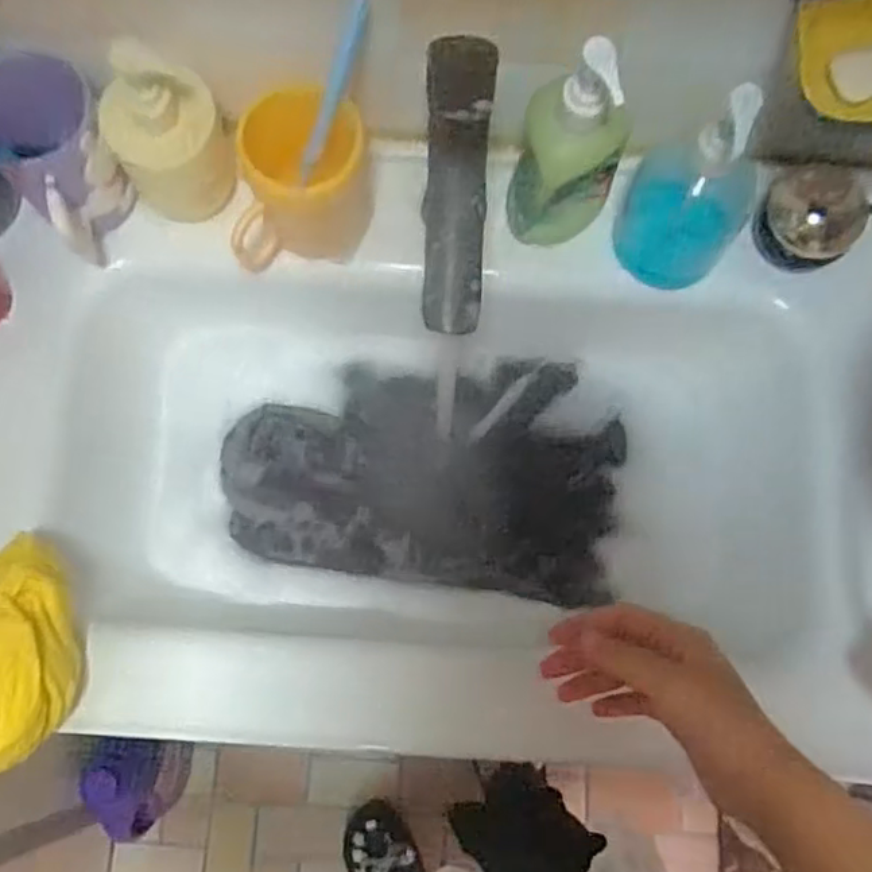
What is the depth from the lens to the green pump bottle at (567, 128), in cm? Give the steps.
Edge pixels: (598, 35), (549, 245)
Physical span across the line of sight: about 14.9 cm
Span in the image = sqrt((598 - 549)^2 + (245 - 35)^2) = 216 px
Focal length: about 820 px
Depth = focal length * physical span / span in the image = 820 * 14.9 / 216 = 56.6 cm
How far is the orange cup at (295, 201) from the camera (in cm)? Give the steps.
Edge pixels: (307, 84), (307, 259)
Physical span across the line of sight: about 13.2 cm
Span in the image = 259 - 84 = 175 px
Depth = focal length * physical span / span in the image = 820 * 13.2 / 175 = 61.9 cm
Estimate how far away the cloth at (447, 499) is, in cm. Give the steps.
Edge pixels: (221, 448), (617, 491)
Physical span across the line of sight: about 34.0 cm
Span in the image = sqrt((617 - 221)^2 + (491 - 448)^2) = 398 px
Depth = focal length * physical span / span in the image = 820 * 34.0 / 398 = 70.1 cm
